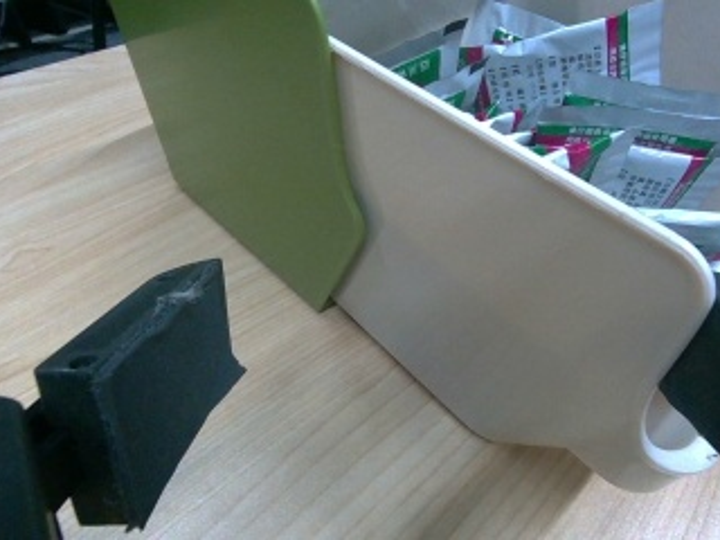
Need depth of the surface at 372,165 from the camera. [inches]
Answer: 4.7 in
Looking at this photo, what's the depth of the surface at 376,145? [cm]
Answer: 11.2 cm
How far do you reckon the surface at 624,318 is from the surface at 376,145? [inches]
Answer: 2.5 in
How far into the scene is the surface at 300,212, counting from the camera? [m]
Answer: 0.168 m
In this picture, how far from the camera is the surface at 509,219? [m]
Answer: 0.090 m
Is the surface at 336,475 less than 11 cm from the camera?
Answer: no
